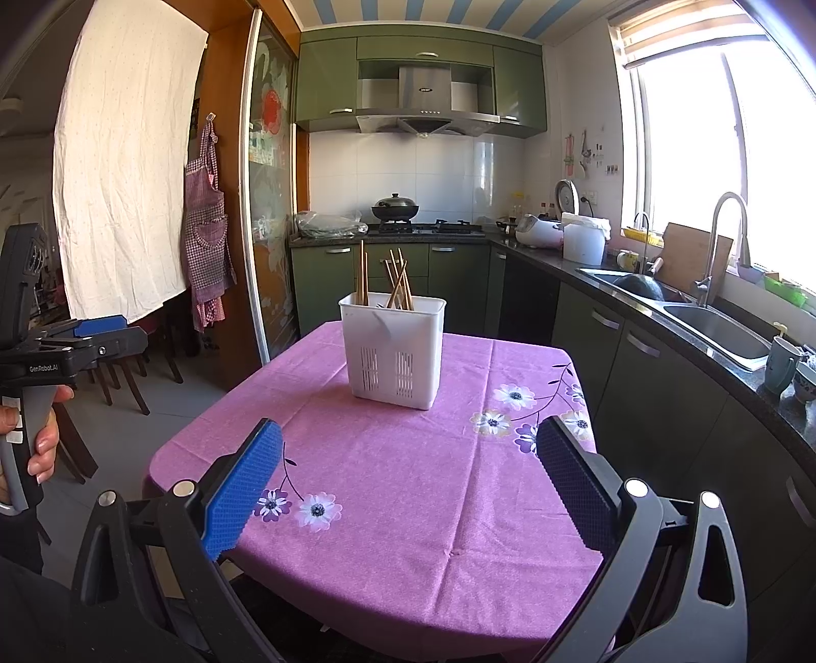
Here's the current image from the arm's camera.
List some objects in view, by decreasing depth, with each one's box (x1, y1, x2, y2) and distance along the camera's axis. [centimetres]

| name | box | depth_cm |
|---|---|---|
| black gas stove | [368, 219, 484, 237] | 207.9 |
| black wok with lid | [371, 193, 419, 222] | 192.7 |
| stainless steel range hood | [356, 65, 499, 136] | 171.4 |
| pink checkered apron | [182, 120, 235, 332] | 124.5 |
| white plastic bucket | [563, 223, 606, 266] | 120.2 |
| white plastic bucket | [339, 293, 446, 410] | 43.8 |

